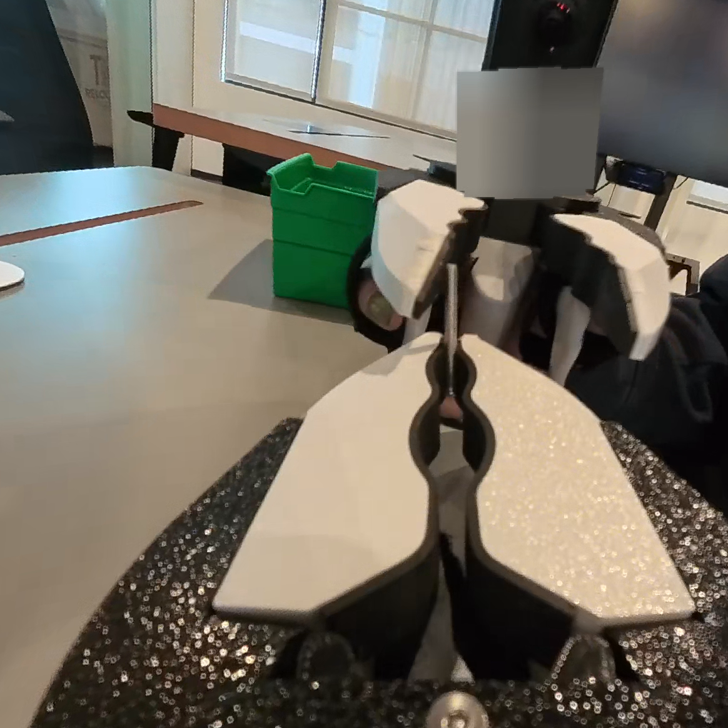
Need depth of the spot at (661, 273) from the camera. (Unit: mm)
122mm
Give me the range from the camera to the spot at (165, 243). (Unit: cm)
54.8cm
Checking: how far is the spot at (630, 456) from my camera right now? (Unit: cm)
8.1cm
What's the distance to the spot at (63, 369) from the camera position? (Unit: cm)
31.0cm
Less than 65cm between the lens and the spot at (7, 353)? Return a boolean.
true
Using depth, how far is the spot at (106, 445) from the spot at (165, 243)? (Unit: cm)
34.0cm
